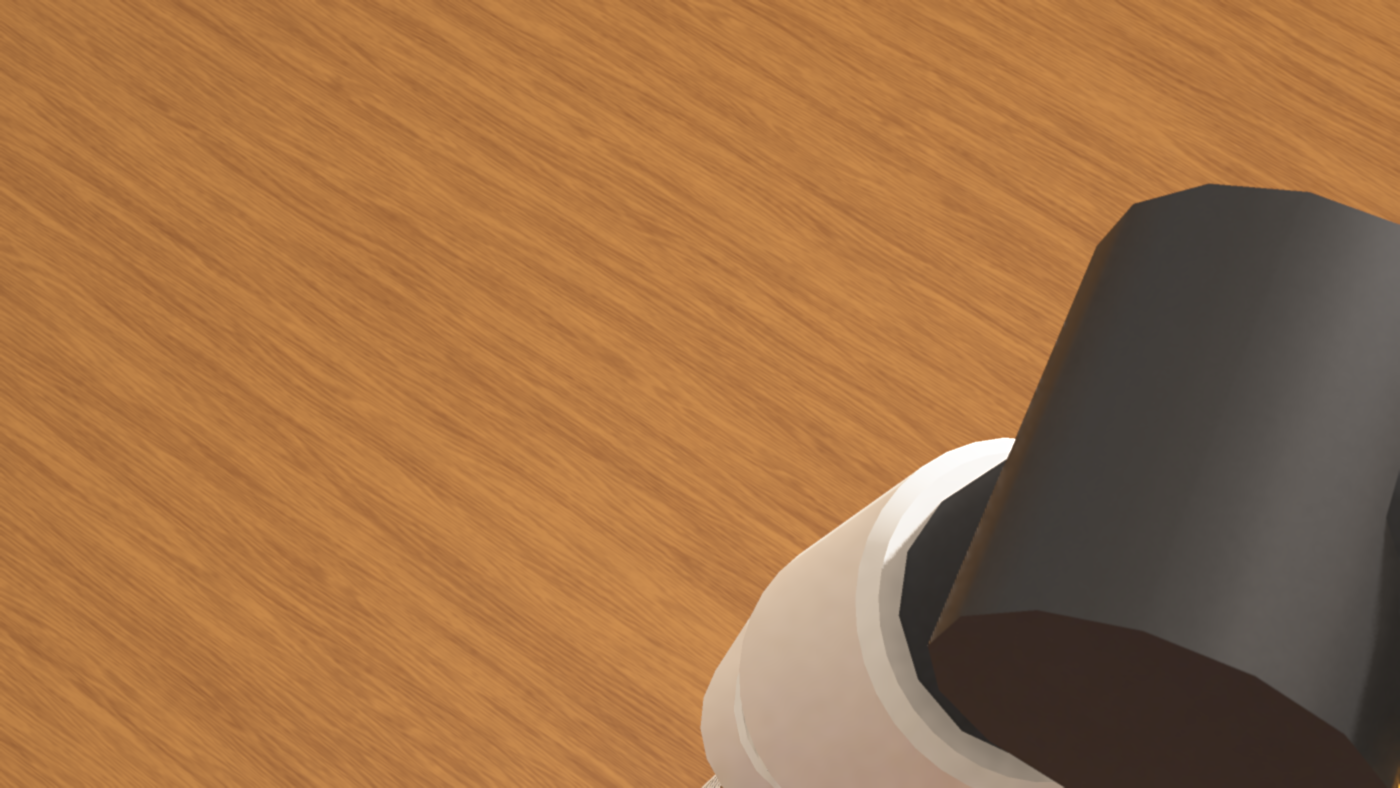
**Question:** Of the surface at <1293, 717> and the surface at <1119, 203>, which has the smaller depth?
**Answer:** surface at <1293, 717>

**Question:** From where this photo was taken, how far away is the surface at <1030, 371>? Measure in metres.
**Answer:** 1.80

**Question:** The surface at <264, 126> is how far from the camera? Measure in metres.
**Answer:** 1.90

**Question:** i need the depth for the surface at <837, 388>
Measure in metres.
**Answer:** 1.79

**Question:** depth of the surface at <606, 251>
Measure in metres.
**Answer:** 1.84

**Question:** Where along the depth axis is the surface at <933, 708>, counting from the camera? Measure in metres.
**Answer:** 0.38

